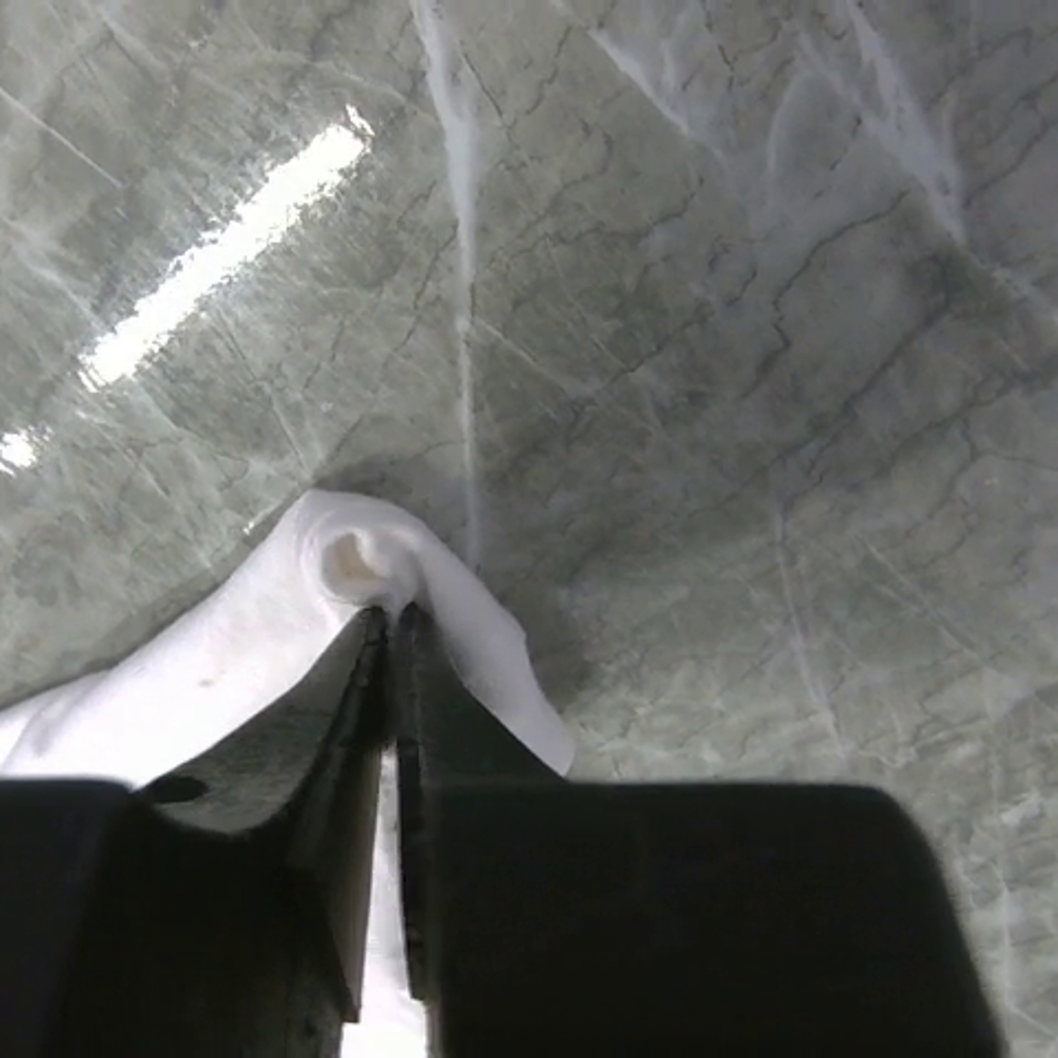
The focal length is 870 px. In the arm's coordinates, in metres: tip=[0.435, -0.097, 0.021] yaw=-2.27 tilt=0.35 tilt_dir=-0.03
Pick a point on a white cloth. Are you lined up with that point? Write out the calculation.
White cloth: pixel (344, 552)
Going straight down, the gripper lands at: (402, 606)
Error right in the picture ~ -0.008 m
Error up in the picture ~ 0.014 m
Picture right, in the arm's axes = (cos(yaw), sin(yaw)) = (cos(-2.27), sin(-2.27)) = (-0.644, -0.765)
Picture up, in the arm's axes = (-sin(yaw), cos(yaw)) = (0.765, -0.644)
Move = error right * picture right + error up * picture up = -0.008 * (-0.644, -0.765) + 0.014 * (0.765, -0.644) = (0.016, -0.003) m
Goal = tip + move = (0.435, -0.097) + (0.016, -0.003) = (0.451, -0.100) m
Distance to move = sqrt(0.016**2 + (-0.003)**2) = 0.016 m
Lined up (within 0.02 m)? 0.016 < 0.02, so yes
